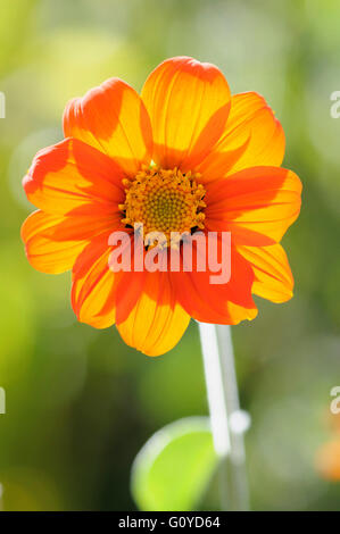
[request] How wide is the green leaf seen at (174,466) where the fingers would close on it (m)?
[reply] Looks like 0.021 m.
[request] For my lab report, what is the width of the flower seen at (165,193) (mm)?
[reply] It measures about 68 mm.
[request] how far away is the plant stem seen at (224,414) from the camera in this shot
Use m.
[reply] The depth is 0.219 m.
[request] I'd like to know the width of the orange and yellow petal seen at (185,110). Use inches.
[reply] My estimate is 0.8 in.
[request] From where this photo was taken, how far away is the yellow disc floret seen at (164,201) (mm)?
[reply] About 214 mm from the camera.
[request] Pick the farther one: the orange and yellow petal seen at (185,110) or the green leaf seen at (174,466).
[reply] The green leaf lies farther out.
